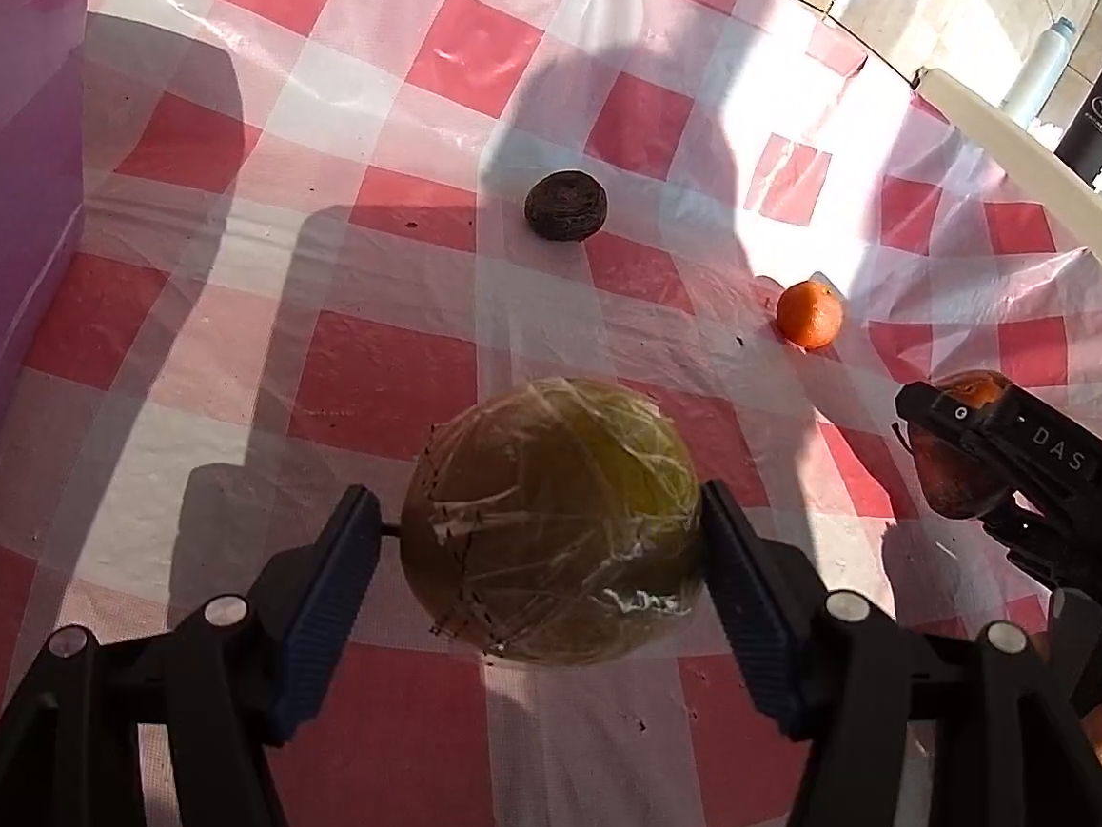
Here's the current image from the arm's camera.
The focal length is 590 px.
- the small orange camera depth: 29.3 centimeters.
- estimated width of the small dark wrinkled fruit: 4.0 centimeters.
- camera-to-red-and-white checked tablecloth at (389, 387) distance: 17.8 centimeters.
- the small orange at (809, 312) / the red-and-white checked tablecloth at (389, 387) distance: 22.6 centimeters.
